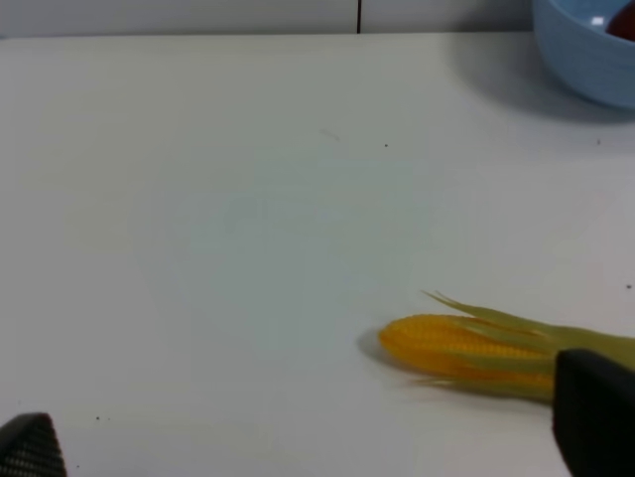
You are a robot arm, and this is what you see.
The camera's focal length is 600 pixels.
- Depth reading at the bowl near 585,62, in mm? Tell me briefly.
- 547 mm, roughly.
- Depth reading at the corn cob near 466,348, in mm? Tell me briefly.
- 394 mm, roughly.
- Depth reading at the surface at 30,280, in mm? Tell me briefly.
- 466 mm, roughly.
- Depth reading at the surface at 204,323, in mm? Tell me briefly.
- 445 mm, roughly.
